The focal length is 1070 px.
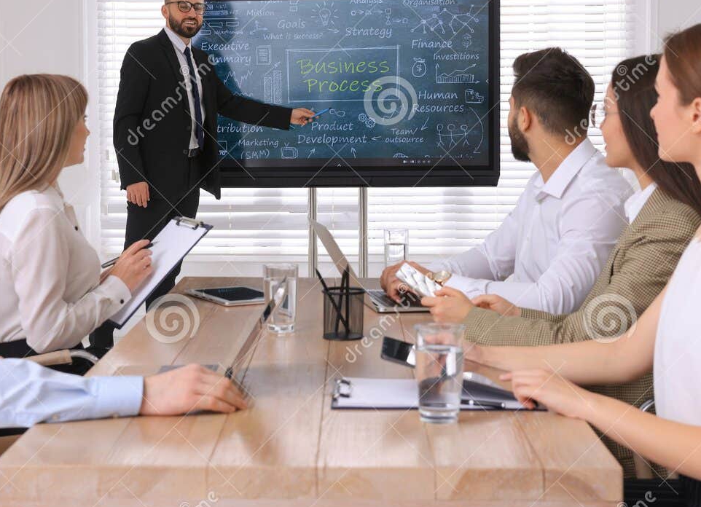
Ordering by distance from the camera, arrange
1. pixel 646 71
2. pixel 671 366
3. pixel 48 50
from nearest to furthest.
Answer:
pixel 671 366 < pixel 646 71 < pixel 48 50

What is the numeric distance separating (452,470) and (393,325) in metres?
0.96

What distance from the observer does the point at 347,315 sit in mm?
2127

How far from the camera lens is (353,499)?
133 cm

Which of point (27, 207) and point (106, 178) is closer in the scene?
point (27, 207)

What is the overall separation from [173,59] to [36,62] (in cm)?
111

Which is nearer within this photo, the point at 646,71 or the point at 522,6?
the point at 646,71

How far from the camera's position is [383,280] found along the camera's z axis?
8.71 ft

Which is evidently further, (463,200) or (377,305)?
(463,200)

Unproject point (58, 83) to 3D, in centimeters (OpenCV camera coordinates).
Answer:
(-73, -42, 262)

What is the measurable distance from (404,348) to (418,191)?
354cm

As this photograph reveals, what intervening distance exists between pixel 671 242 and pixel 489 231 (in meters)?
3.44

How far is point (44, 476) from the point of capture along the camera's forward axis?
1.32m

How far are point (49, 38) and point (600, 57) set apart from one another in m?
2.70

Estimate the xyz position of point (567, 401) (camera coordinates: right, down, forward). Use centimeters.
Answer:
(31, 21, 158)

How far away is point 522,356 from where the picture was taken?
1922mm

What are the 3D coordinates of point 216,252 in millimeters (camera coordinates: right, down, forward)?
(-681, -5, 5422)

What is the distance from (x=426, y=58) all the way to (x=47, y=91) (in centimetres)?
202

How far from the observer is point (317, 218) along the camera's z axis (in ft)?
17.2

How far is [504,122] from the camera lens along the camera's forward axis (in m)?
5.42

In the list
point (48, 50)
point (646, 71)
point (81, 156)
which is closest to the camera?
point (646, 71)

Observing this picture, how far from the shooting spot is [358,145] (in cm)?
432

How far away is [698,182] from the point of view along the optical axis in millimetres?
2042
